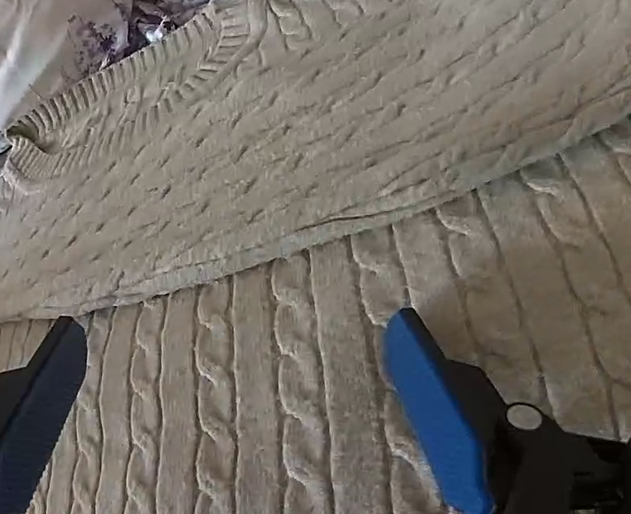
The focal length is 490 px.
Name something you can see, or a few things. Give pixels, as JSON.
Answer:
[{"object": "cream cable-knit sweater", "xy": [318, 472]}]

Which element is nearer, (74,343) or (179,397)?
(74,343)

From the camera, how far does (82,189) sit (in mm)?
254

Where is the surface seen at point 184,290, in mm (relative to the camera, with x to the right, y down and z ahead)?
(-47, 13, 173)

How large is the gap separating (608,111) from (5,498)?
17.0cm

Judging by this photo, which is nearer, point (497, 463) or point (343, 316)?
point (497, 463)

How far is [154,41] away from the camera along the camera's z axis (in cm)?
29.8

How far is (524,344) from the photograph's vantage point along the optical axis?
0.11 metres

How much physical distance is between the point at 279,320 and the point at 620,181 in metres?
0.11

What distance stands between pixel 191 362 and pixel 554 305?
0.358 feet

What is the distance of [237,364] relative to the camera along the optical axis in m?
0.14

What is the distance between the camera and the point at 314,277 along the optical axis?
0.492 feet

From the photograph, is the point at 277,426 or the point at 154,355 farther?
the point at 154,355

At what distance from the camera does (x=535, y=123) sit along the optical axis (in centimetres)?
13.5

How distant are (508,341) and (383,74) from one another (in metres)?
0.12

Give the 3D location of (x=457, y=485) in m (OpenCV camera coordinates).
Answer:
(0.026, 0.040, 0.077)

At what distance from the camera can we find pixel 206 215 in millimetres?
190

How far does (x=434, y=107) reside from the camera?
6.32 inches
